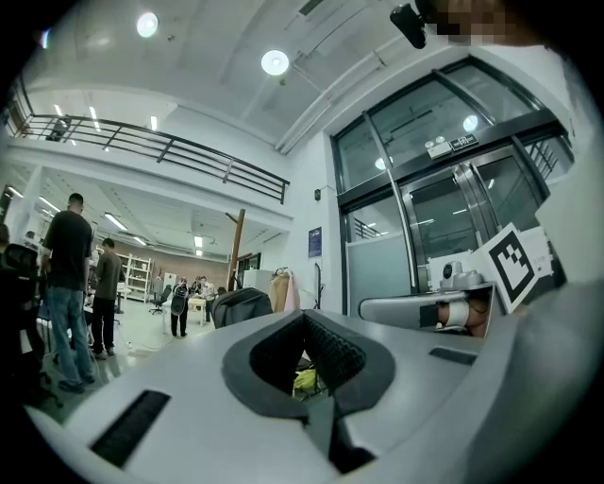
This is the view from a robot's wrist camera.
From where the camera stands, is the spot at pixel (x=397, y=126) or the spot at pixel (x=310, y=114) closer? Pretty sure it's the spot at pixel (x=397, y=126).
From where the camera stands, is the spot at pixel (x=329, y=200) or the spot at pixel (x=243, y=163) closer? Pretty sure it's the spot at pixel (x=329, y=200).
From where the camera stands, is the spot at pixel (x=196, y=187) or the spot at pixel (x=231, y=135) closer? Pretty sure it's the spot at pixel (x=196, y=187).
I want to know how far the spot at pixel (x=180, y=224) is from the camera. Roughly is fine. I'd say 3.0m.
